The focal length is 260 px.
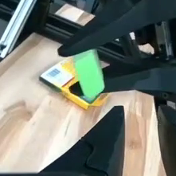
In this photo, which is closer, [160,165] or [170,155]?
[170,155]

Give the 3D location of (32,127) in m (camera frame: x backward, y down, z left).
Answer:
(-0.373, 0.054, 0.074)

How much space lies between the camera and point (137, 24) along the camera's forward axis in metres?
0.16

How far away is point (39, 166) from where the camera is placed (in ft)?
1.09

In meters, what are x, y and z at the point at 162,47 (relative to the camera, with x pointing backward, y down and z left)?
(-0.189, -0.031, -0.056)

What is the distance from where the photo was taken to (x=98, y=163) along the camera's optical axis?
0.205 ft

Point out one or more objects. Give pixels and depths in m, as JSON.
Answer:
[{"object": "held chunk", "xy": [89, 76], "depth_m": 0.137}]

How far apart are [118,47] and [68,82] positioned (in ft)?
0.55

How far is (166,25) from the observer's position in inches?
7.06

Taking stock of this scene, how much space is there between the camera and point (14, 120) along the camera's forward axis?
1.229ft

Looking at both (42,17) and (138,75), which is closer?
(138,75)

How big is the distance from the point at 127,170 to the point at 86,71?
0.857ft

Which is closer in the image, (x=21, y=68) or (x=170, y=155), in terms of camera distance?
(x=170, y=155)

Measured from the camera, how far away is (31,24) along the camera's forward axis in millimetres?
535

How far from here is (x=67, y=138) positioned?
37.5cm

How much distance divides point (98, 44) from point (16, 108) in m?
0.27

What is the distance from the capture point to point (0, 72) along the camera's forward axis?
0.44 metres

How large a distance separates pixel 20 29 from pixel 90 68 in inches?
15.07
